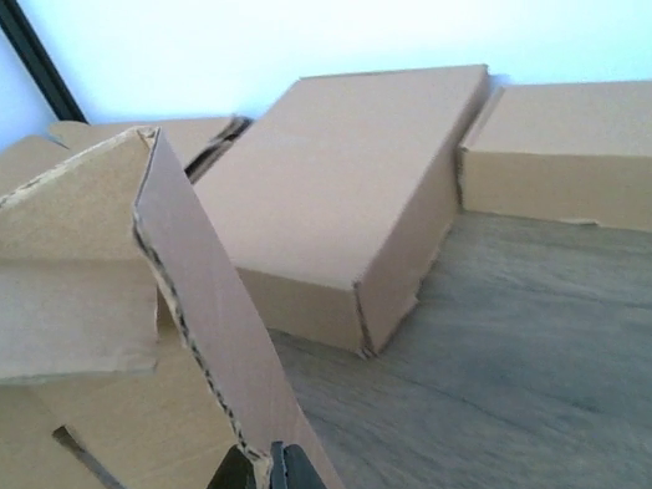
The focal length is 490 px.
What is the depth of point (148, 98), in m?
0.674
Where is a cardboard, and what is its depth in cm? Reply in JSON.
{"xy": [553, 152], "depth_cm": 30.7}
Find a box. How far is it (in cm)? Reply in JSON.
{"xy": [331, 202], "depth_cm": 32.6}
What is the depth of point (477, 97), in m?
0.375
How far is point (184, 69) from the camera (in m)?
0.601
